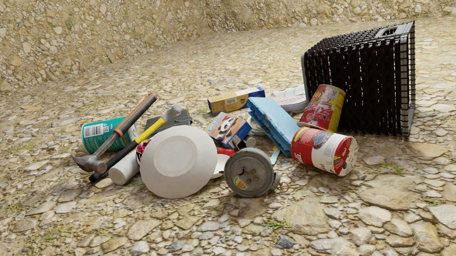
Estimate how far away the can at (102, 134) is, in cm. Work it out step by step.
Opposite edges: (82, 140), (137, 129)
Actual size: about 17.7 cm
Size in the image = sqrt((137 - 82)^2 + (140 - 129)^2) = 56 px
Focal length: about 330 px
Depth = focal length * actual size / size in the image = 330 * 17.7 / 56 = 104.3 cm
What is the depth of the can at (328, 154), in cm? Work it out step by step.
Opposite edges: (291, 144), (356, 158)
Actual size: about 14.8 cm
Size in the image = sqrt((356 - 291)^2 + (158 - 144)^2) = 66 px
Depth = focal length * actual size / size in the image = 330 * 14.8 / 66 = 74.0 cm
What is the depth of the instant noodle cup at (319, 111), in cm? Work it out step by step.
Opposite edges: (327, 84), (316, 128)
Actual size: about 11.1 cm
Size in the image = sqrt((327 - 316)^2 + (128 - 84)^2) = 45 px
Depth = focal length * actual size / size in the image = 330 * 11.1 / 45 = 81.4 cm
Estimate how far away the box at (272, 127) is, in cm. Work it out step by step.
Opposite edges: (246, 103), (291, 154)
Actual size: about 18.4 cm
Size in the image = sqrt((291 - 246)^2 + (154 - 103)^2) = 68 px
Depth = focal length * actual size / size in the image = 330 * 18.4 / 68 = 89.3 cm
